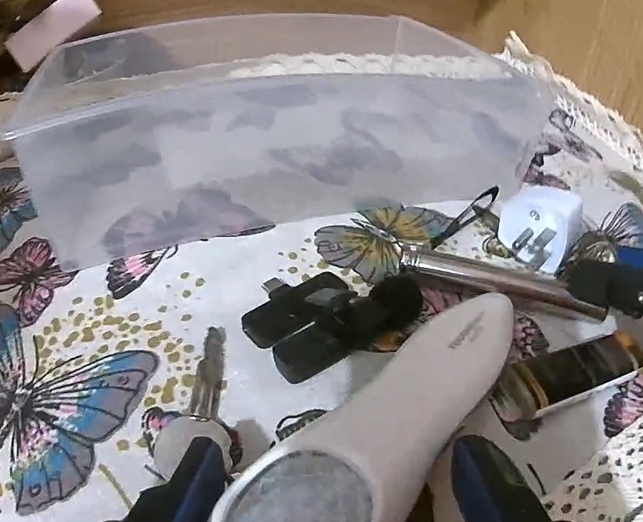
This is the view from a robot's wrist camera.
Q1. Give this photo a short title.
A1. Small items on a butterfly tablecloth

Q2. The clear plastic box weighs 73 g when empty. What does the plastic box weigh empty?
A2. The plastic box weighs 73 g when empty.

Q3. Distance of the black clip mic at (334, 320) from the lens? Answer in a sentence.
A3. From the viewpoint of this photo, the black clip mic at (334, 320) is 0.156 meters away.

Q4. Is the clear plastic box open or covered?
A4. Open, with no lid on

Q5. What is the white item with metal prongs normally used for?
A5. It is used to plug a device into a power outlet.

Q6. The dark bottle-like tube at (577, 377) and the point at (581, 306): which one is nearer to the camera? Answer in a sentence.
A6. Between the dark bottle-like tube at (577, 377) and the point at (581, 306), the lens is nearest to the dark bottle-like tube at (577, 377).

